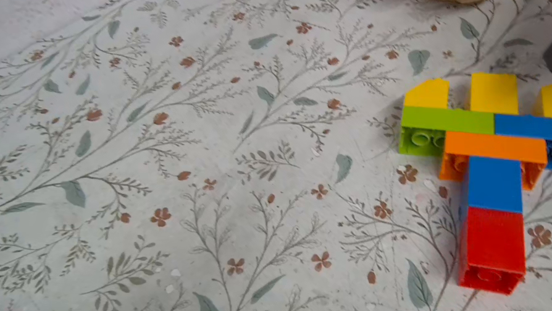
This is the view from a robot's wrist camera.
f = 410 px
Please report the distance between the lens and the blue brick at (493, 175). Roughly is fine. 27cm
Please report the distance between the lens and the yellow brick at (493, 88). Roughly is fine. 31cm
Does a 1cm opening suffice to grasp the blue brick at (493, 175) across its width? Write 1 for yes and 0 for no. 0
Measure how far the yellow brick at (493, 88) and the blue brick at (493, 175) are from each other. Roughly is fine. 8cm
